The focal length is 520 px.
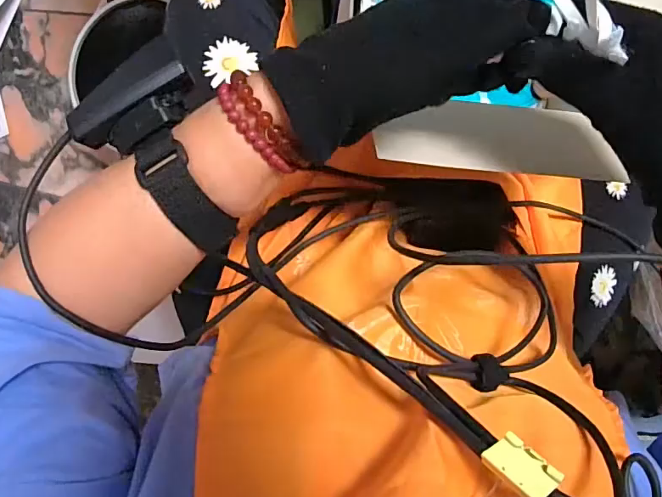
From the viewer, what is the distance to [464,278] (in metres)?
0.367

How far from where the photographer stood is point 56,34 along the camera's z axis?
92.4 cm

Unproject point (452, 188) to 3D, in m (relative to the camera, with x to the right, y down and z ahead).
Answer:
(0.104, -0.048, 0.434)

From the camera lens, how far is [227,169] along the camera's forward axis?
0.803ft

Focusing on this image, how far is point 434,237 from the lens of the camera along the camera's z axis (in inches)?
17.99

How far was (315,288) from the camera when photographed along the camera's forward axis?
353 mm

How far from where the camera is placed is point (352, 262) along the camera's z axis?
14.87 inches

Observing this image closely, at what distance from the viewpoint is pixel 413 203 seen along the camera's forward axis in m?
0.448

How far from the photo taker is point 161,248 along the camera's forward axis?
252mm

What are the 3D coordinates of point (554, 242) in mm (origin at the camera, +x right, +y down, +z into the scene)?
(202, 2, 446)

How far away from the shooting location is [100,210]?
24.3 cm
